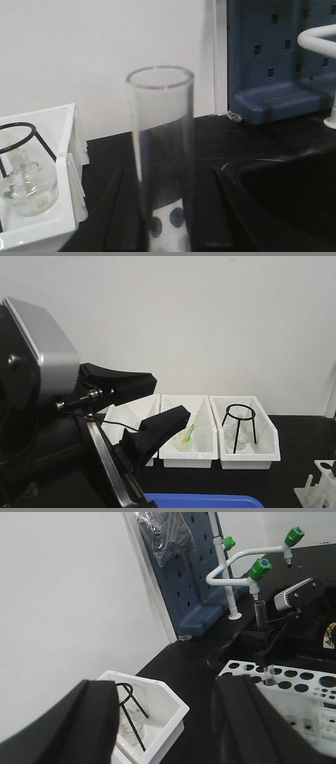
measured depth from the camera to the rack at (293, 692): 22.2in
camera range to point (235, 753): 3.6in
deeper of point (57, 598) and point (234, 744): point (57, 598)
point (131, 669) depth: 37.3in
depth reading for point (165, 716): 28.2in
